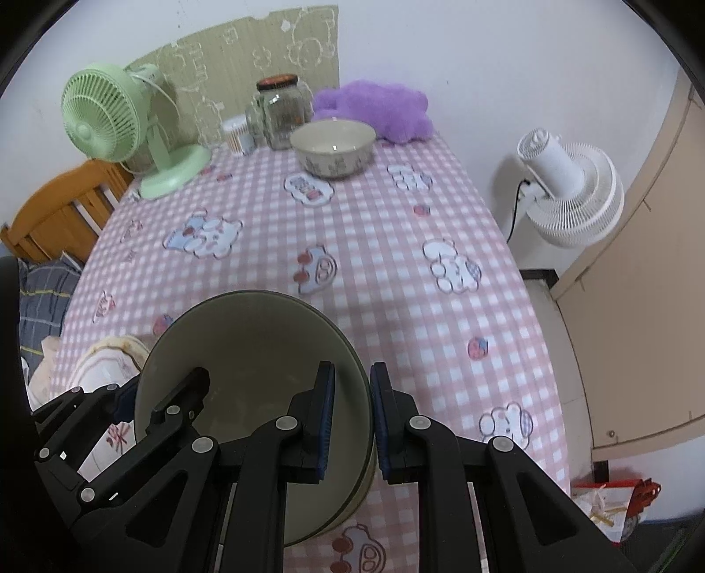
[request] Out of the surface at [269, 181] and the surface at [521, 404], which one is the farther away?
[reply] surface at [269, 181]
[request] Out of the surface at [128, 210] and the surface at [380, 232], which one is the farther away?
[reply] surface at [128, 210]
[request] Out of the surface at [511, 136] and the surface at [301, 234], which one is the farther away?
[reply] surface at [511, 136]
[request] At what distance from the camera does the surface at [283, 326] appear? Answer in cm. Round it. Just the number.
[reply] 13
